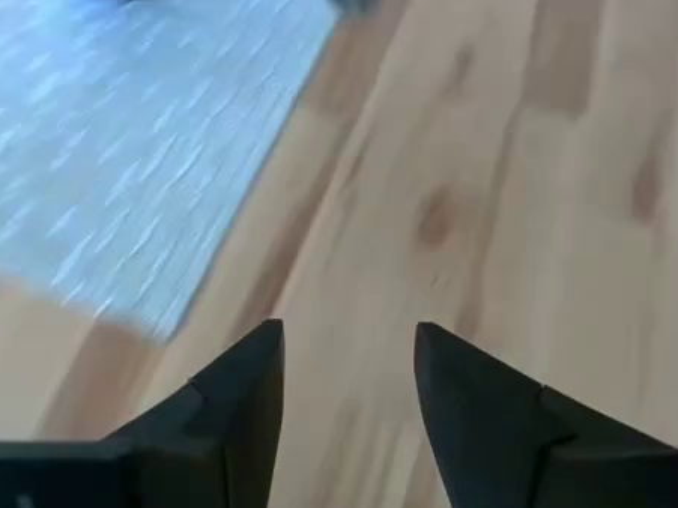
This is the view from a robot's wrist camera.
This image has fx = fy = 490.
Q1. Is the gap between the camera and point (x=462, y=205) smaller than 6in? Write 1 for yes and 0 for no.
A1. 0

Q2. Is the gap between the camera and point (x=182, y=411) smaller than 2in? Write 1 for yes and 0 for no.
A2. 0

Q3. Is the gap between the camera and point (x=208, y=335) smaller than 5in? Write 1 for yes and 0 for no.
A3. 0

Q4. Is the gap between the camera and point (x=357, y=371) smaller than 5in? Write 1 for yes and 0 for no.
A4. 0

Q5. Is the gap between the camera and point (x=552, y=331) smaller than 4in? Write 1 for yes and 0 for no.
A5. 0

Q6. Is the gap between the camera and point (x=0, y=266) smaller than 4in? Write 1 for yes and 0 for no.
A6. 0

